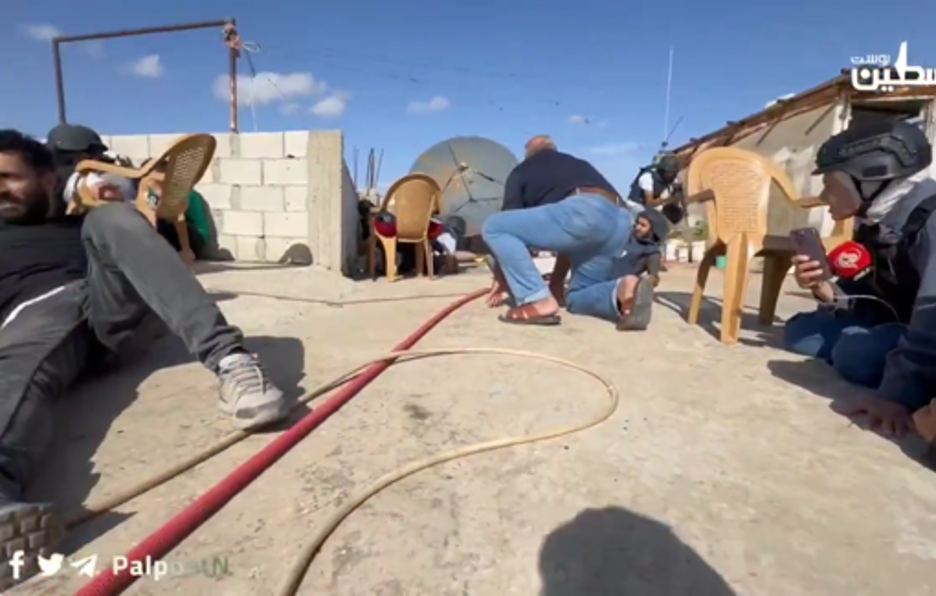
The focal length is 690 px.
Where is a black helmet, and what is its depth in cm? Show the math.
Position in the image: (876, 151)
Opposite edges: (815, 158), (931, 147)
Span in pixels = sqrt((931 - 815)^2 + (158 - 147)^2) = 117 px
Real span: about 30.9 cm
Depth = focal length * real span / span in pixels = 690 * 30.9 / 117 = 182.2 cm
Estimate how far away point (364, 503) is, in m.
1.31
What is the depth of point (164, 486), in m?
1.37
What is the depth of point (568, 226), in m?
2.73
